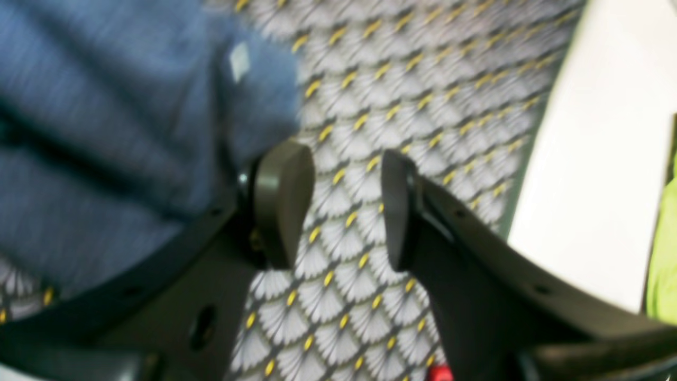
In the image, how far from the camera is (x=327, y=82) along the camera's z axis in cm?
19.3

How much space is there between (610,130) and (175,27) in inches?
15.00

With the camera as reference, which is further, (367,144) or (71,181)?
(367,144)

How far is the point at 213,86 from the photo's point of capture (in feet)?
0.45

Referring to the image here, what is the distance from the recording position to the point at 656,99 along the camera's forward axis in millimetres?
314

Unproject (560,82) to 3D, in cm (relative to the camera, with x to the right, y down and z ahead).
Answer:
(20.6, -10.0, 26.7)

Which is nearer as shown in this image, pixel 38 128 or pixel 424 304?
pixel 38 128

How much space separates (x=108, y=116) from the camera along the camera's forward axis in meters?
0.12

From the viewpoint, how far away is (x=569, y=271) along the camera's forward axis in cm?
26.8

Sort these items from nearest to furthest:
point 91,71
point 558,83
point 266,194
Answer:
point 266,194 → point 91,71 → point 558,83

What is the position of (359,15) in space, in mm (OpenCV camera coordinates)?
(14, -123, 203)

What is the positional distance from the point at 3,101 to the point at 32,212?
49mm

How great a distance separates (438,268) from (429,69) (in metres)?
0.18

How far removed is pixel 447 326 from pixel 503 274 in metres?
0.03

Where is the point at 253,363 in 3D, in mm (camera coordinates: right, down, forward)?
(-51, 102, 171)

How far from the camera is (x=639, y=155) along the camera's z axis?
0.30m

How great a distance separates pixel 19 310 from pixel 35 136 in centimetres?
8.3

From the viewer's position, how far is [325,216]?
18.9 centimetres

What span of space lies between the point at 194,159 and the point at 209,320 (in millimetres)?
89

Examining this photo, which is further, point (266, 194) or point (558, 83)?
point (558, 83)

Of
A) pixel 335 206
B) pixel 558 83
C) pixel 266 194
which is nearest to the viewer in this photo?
pixel 266 194

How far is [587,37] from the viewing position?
0.28 metres

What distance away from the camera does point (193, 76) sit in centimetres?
13.1
